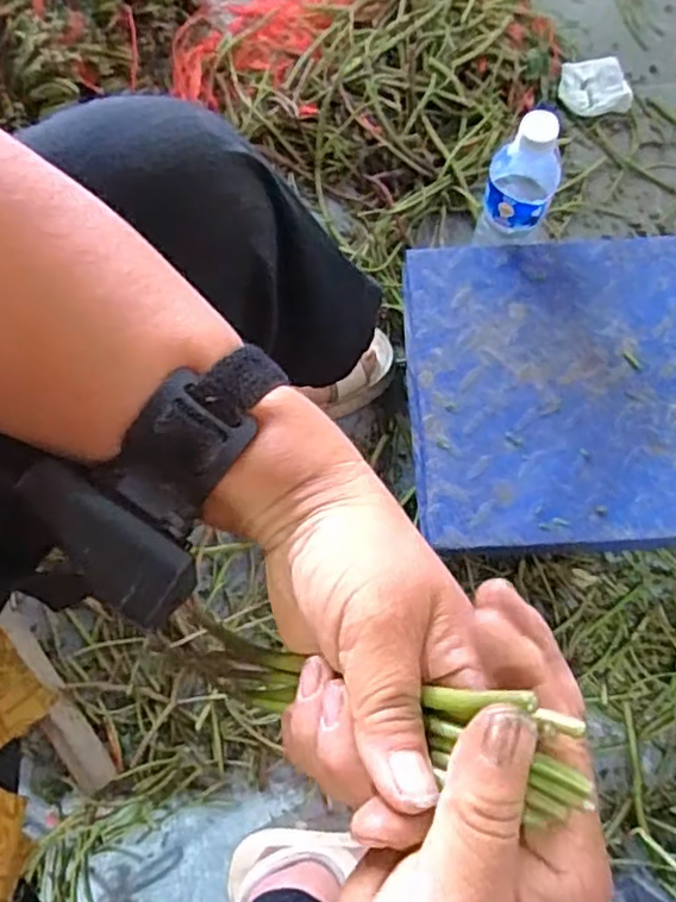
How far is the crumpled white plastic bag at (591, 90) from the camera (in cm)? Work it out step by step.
Edges: (557, 93), (633, 93)
Physical span ≈ 9.1 cm
Apparent span = 633 - 557 = 76 px
Focal length ≈ 720 px
Depth = focal length · physical span / apparent span = 720 · 9.1 / 76 = 86.2 cm
